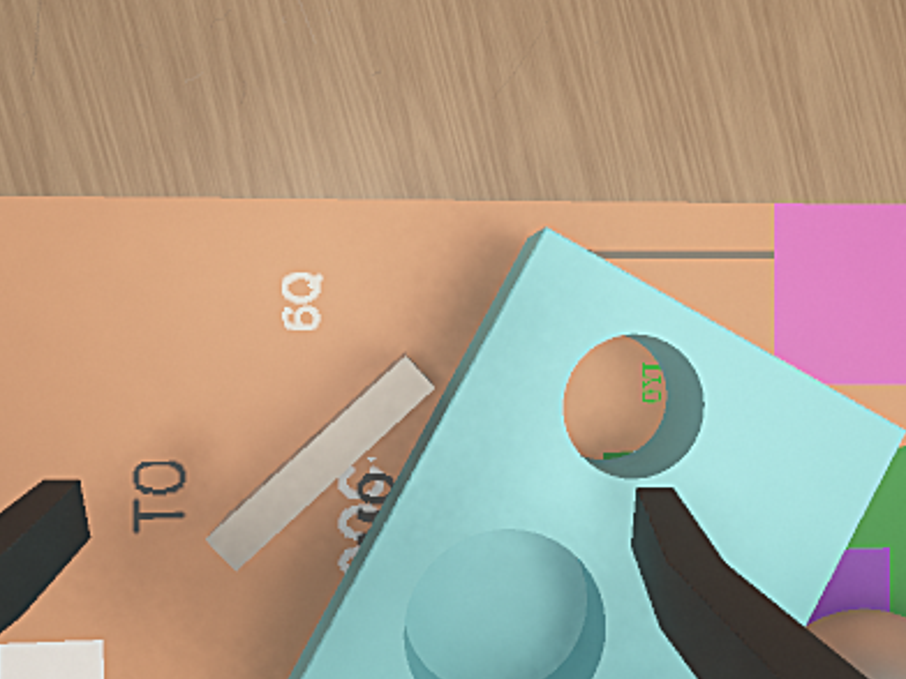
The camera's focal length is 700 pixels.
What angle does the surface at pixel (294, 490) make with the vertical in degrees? 90
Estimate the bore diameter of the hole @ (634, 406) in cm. 3.6
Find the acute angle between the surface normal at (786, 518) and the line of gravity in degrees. 0
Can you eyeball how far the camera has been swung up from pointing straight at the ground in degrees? 5
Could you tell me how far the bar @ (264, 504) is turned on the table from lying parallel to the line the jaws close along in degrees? 43
